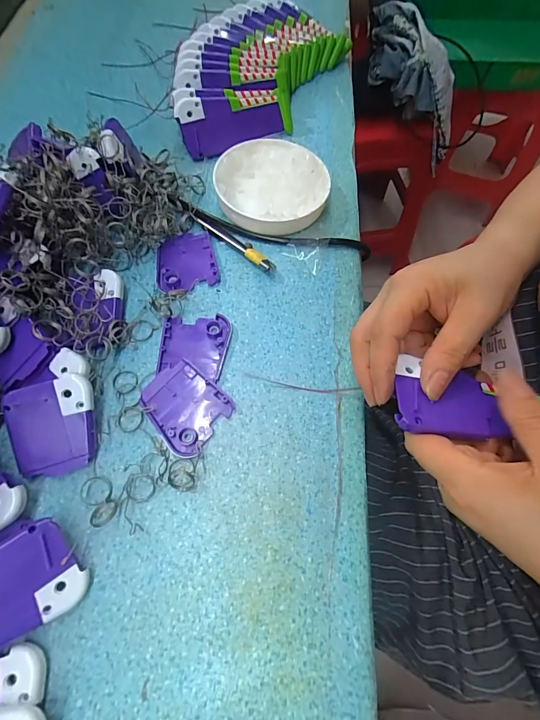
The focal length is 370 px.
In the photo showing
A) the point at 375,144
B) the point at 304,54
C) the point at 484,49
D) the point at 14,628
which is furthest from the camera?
the point at 484,49

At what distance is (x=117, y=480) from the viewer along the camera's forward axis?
263 mm

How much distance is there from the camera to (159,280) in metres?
0.318

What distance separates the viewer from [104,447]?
0.887ft

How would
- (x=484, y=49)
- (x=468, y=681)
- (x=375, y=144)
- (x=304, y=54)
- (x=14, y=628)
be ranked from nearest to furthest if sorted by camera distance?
(x=14, y=628), (x=468, y=681), (x=304, y=54), (x=375, y=144), (x=484, y=49)

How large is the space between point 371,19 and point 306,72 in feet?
1.879

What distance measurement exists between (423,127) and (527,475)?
84.3cm

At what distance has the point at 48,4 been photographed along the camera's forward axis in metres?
0.482

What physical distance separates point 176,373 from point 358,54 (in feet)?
2.978

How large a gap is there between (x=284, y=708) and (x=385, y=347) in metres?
0.208

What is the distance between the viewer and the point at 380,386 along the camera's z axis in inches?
9.06

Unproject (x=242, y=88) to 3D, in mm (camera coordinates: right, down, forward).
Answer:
(-28, -283, 370)

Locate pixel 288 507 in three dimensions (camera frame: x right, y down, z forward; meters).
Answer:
(0.013, 0.098, 0.259)

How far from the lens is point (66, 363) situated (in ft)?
0.895

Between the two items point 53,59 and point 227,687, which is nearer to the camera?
point 227,687

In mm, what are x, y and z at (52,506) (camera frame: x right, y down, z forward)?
(-142, 95, 257)

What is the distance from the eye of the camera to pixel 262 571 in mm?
245

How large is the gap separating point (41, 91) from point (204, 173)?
22.8cm

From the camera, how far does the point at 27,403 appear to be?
25.2 centimetres

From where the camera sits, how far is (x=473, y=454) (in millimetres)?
201

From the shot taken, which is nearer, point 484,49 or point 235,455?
point 235,455

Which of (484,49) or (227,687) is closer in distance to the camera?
(227,687)

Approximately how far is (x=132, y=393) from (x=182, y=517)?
9.5 cm
